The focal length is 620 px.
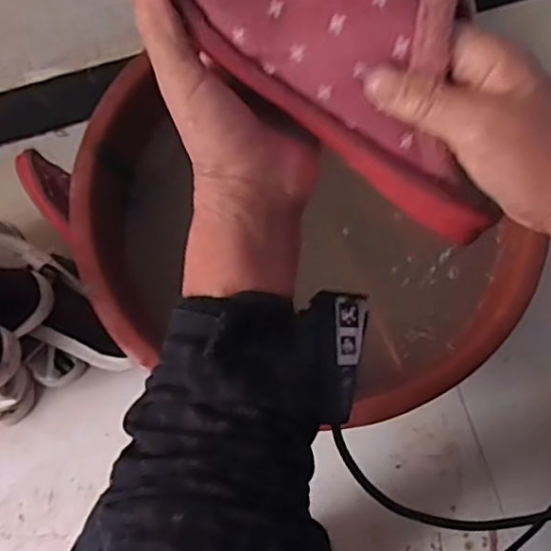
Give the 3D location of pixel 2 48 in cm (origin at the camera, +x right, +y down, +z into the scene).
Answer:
(-32.3, -26.8, 80.5)

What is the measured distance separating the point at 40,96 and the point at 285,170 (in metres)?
0.655

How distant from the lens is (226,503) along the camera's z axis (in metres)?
0.253

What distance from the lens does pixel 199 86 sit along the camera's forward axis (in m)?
0.313

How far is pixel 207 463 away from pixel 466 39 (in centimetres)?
21.8

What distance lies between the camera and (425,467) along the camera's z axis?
0.734 metres

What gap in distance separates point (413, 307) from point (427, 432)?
0.529 ft

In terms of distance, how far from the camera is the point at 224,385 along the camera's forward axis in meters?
0.265

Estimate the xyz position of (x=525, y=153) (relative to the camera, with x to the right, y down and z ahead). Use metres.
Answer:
(0.111, -0.053, 0.270)

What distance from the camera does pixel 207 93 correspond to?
0.312 m

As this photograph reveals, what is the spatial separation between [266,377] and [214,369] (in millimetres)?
25

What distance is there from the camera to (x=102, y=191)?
719 mm

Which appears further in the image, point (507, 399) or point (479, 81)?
point (507, 399)

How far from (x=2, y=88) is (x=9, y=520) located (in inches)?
21.16

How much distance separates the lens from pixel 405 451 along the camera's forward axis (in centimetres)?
74.4

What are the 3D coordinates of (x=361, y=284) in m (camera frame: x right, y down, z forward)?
(0.106, 0.013, 0.740)

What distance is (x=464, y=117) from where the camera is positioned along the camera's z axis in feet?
0.905

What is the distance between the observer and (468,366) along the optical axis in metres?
0.624

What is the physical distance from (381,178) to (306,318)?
0.086 meters
